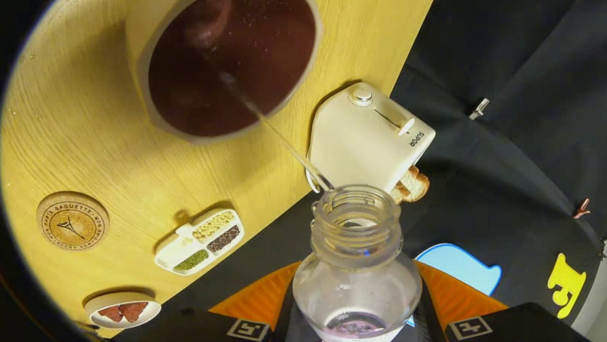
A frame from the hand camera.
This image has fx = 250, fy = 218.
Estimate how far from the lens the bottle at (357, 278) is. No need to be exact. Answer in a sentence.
It's 9 centimetres away.
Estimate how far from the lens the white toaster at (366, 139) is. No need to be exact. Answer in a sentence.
It's 31 centimetres away.
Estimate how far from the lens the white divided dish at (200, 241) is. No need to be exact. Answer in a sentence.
It's 33 centimetres away.
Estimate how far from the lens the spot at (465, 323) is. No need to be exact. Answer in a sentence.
It's 6 centimetres away.
